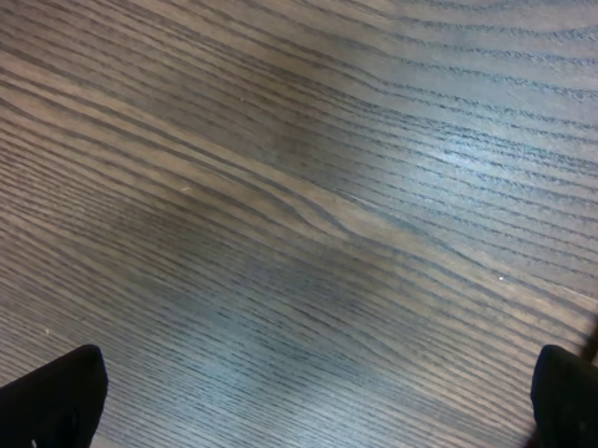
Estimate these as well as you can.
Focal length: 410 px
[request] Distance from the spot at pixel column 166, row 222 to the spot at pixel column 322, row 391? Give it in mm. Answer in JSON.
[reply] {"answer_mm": 108}
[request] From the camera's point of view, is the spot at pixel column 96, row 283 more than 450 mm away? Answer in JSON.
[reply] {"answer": false}
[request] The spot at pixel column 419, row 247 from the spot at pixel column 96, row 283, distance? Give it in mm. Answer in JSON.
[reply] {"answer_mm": 152}
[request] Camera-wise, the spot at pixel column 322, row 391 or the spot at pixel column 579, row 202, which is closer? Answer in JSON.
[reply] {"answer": "spot at pixel column 579, row 202"}
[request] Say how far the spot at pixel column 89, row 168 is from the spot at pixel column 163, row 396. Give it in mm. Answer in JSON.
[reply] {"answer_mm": 116}
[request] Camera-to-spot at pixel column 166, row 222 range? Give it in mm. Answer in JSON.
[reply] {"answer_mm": 188}
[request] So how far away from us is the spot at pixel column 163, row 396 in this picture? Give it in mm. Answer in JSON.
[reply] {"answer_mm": 202}
